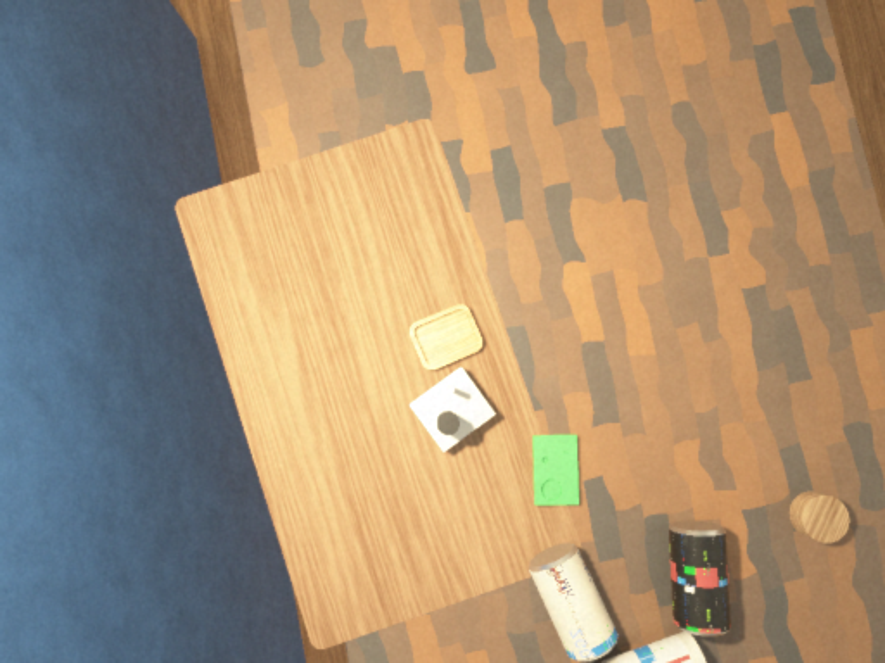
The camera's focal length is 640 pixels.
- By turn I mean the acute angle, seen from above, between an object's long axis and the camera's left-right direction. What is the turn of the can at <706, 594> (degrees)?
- about 89 deg
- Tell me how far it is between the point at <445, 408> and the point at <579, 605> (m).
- about 0.281 m
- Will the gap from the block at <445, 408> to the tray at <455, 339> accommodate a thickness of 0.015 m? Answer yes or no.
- no
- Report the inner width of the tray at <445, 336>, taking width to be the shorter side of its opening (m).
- about 0.055 m
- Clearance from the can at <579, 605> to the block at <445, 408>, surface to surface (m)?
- about 0.174 m
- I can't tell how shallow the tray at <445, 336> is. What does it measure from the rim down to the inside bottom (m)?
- about 0.010 m
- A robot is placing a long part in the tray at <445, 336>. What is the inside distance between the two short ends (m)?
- about 0.073 m
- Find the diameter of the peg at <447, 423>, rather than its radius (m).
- about 0.027 m
